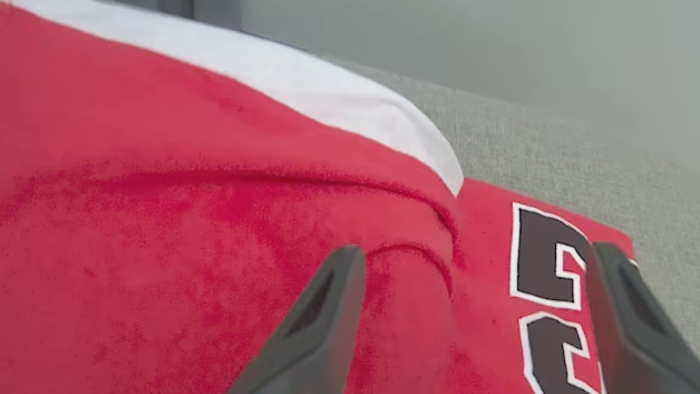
Q: Give me the depth of the spot at (293,163). (Unit: cm) Just the number.
A: 14.5
Q: Give me the depth of the spot at (406,190). (Unit: cm) Just the number.
A: 14.4
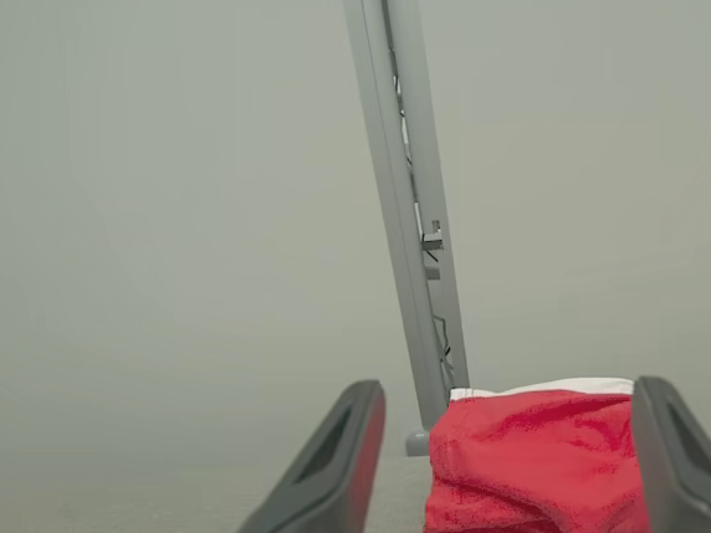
Q: Give me the depth of the garment at (532,475). (Unit: cm) Just the number.
A: 28.7
Q: Give me the depth of the spot at (465,167). (Unit: cm) Just the number.
A: 68.1
